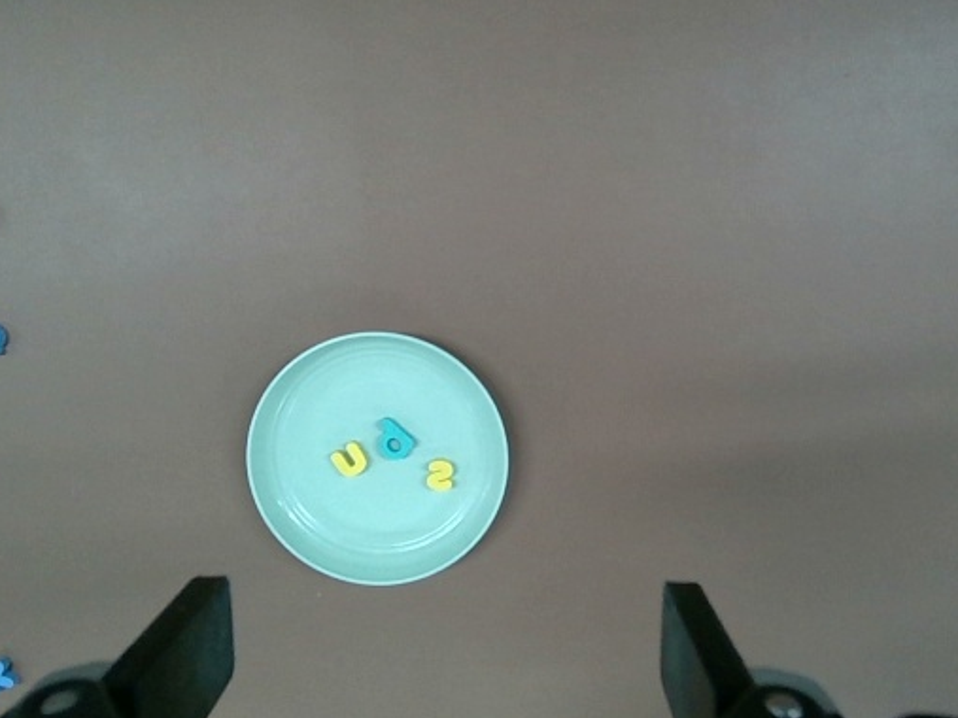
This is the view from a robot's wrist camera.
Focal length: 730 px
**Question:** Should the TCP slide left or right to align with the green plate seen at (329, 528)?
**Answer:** Left.

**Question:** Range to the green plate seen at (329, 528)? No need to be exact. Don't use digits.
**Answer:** Twenty-three inches.

